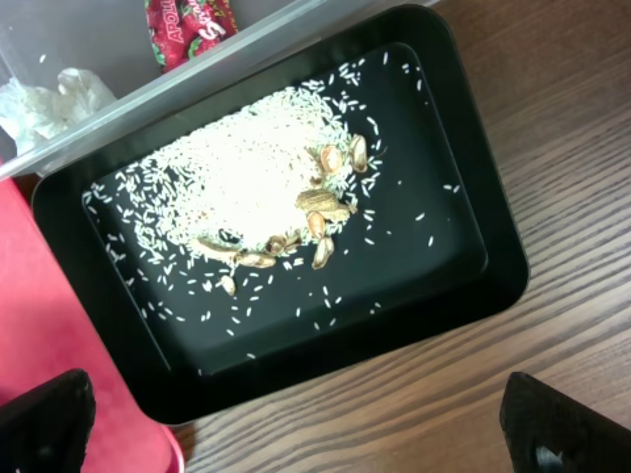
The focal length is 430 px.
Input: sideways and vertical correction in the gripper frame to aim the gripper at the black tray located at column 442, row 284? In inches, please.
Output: Right by 3.9 inches, down by 3.3 inches
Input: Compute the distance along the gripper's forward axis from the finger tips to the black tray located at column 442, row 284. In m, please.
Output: 0.184 metres
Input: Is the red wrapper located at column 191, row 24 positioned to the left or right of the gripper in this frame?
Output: Left
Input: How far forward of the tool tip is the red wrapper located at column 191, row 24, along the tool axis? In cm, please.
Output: 21.7 centimetres
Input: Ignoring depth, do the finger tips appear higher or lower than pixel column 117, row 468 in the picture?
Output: Higher
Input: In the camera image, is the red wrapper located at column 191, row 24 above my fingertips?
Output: Yes
